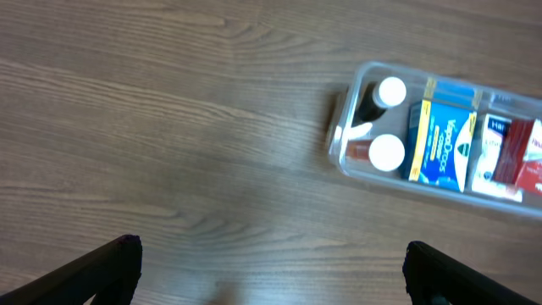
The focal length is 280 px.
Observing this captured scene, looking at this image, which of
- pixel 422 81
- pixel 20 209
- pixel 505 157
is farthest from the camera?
pixel 20 209

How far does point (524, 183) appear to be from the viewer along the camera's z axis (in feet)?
1.114

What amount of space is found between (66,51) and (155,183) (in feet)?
0.733

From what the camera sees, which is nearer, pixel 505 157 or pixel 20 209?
pixel 505 157

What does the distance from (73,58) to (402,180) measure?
1.608 feet

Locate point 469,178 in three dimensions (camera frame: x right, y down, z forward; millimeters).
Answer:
(270, 34, 373)

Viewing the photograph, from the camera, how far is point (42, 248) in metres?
0.382

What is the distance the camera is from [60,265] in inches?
15.11

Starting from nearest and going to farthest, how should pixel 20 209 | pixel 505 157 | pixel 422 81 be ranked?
pixel 422 81, pixel 505 157, pixel 20 209

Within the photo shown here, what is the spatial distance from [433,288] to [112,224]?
1.367ft

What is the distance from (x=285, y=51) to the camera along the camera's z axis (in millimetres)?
399

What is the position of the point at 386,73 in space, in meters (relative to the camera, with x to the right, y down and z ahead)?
(0.132, -0.092, 0.316)

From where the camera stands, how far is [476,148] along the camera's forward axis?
0.375m

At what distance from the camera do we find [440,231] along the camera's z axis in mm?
413

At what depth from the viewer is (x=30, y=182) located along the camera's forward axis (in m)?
0.381

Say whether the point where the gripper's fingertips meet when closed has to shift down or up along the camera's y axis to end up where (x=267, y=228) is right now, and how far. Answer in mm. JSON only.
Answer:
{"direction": "down", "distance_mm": 75}

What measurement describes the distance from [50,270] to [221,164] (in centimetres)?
28.2

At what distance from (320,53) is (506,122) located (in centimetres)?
27.2

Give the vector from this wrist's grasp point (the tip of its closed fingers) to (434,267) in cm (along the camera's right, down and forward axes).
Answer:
(4.7, -0.1, -1.7)

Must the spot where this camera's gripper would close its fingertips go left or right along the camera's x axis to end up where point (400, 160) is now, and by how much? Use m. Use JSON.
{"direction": "right", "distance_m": 0.125}

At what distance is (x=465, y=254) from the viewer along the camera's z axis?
1.363ft

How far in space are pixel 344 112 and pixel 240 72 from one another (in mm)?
165

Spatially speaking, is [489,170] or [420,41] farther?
[420,41]

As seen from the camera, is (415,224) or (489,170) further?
(415,224)

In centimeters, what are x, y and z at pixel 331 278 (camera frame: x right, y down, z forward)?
(8.8, 18.5, 40.5)

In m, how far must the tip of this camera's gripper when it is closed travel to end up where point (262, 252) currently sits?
0.324

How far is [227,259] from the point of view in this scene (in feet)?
1.301
